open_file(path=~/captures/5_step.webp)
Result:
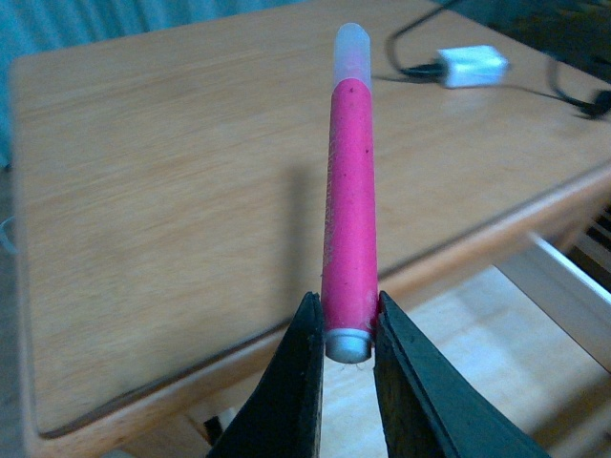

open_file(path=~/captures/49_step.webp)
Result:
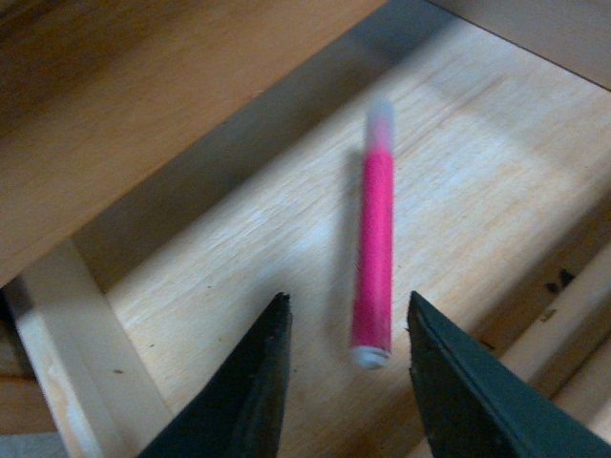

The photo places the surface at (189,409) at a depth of 64 mm.
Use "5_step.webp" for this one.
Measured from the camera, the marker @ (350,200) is 114 mm away.
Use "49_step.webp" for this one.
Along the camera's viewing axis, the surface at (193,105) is 133 mm out.
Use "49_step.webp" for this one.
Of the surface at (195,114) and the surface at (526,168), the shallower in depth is the surface at (195,114).
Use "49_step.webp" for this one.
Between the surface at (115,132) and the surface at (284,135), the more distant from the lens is the surface at (284,135).
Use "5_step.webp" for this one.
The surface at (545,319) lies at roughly 408 mm from the camera.
